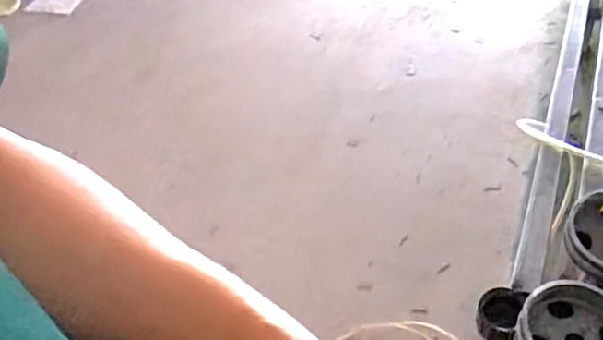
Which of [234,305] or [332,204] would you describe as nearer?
[234,305]

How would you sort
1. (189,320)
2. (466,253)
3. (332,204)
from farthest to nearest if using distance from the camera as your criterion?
(332,204)
(466,253)
(189,320)

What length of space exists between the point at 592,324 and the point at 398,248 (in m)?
1.335

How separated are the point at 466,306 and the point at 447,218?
0.948ft

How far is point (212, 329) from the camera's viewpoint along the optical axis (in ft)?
1.234

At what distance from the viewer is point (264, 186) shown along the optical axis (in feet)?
7.777

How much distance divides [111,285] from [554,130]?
2.502 feet

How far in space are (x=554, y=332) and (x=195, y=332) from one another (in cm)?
28.4

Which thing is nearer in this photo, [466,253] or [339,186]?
[466,253]

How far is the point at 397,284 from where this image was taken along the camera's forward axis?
1.789 m

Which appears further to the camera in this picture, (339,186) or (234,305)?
(339,186)

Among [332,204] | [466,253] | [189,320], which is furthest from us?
[332,204]

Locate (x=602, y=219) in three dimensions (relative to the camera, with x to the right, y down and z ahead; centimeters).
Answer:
(27.3, 4.6, 55.6)

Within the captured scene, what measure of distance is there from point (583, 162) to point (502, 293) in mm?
300

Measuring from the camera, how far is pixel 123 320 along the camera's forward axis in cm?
39.1

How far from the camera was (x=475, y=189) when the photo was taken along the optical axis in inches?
74.46

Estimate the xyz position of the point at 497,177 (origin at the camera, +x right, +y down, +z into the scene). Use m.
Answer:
(0.632, 0.028, 2.016)

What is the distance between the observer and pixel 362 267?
73.32 inches

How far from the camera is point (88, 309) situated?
0.395 m

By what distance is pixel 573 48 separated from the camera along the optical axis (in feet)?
3.642

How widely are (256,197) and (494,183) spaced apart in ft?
2.779

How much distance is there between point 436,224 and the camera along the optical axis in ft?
6.043

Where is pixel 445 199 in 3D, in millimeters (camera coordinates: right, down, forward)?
(436, 88, 1911)
